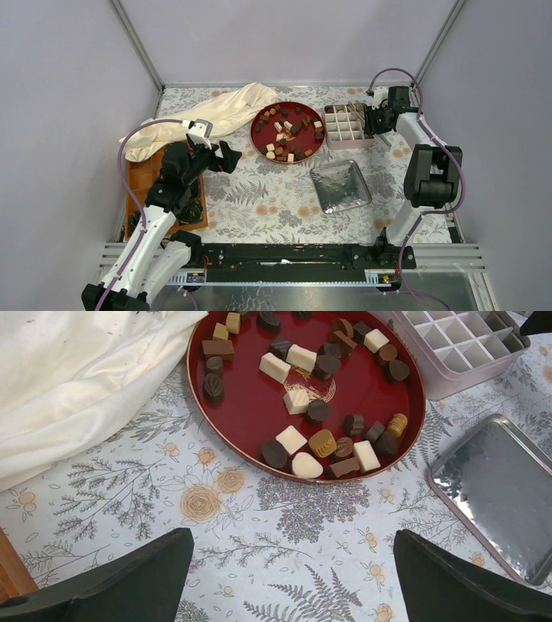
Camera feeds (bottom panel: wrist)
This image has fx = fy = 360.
1. Which direction, left or right, aligns the end effector with the plate at pixel (x=243, y=402)?
Left.
2. how much further forward from the jaw tips to the plate at pixel (x=243, y=402)
26.9 cm.
